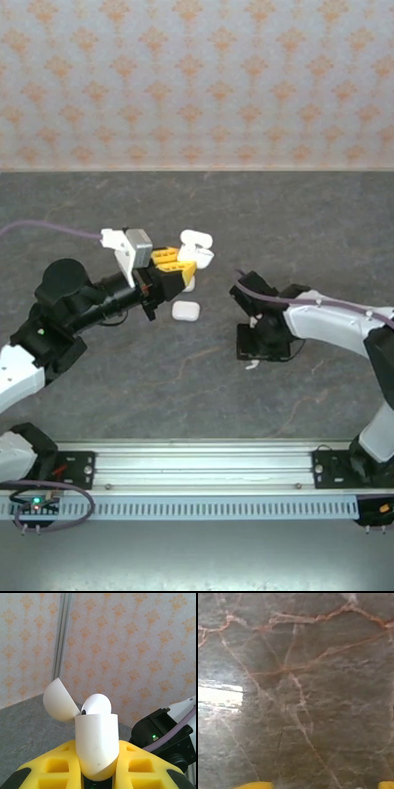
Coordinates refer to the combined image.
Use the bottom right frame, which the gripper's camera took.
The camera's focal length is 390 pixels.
[request] Let me know the depth of the spot at 303,711. A rough figure will do.
[reply] 3 inches
[request] distance camera the spot at 333,613
A rough figure will do.
[reply] 3 inches
[request] How far is the spot at 236,607 from me, looking through this camera? A rough figure will do.
[reply] 3 inches
[request] Tell me if the spot at 236,608 is beyond 1.4 inches from the camera. Return a boolean.
[reply] true
[request] Camera distance of the spot at 358,706? A rough figure will do.
[reply] 3 inches
[request] Tell me the distance from the viewpoint to the spot at 315,728. A rough figure will do.
[reply] 4 inches
[request] What's the z-distance of the spot at 327,757 from the camera? A rough figure will do.
[reply] 4 inches
[request] Estimate the true distance between the spot at 236,607 and the spot at 303,711. A rough figure will do.
[reply] 1 inch
